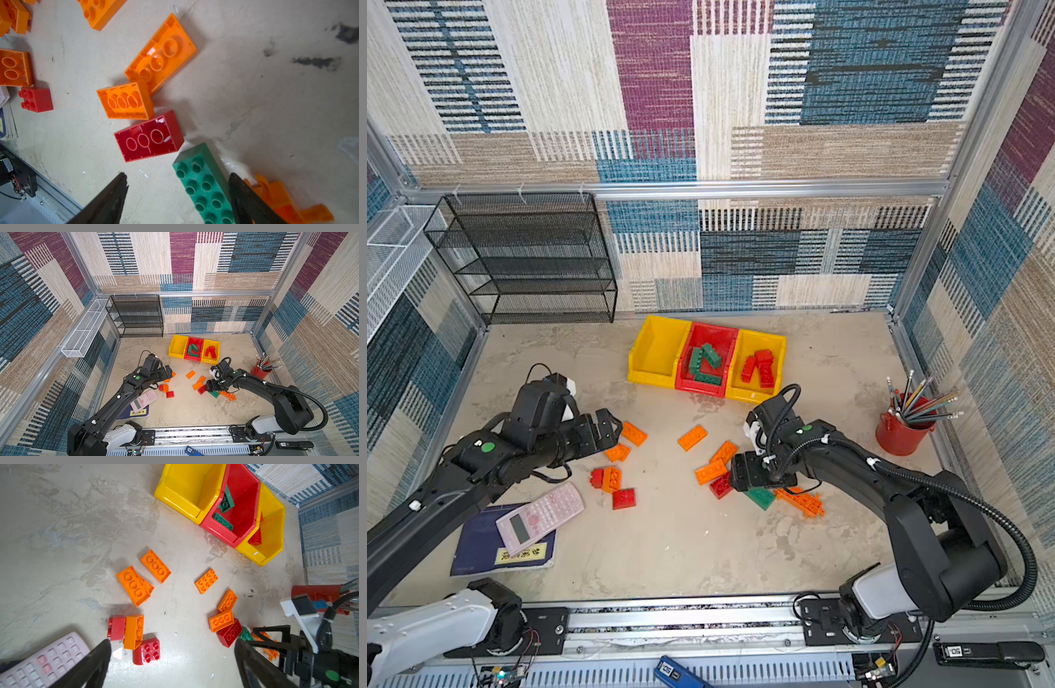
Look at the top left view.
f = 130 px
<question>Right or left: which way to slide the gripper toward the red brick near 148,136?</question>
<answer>left</answer>
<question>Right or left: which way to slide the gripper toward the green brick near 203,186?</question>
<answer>right</answer>
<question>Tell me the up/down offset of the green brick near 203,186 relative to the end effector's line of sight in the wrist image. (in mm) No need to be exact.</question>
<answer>down by 14 millimeters</answer>
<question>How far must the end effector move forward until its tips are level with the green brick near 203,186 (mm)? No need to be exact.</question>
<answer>6 millimeters</answer>
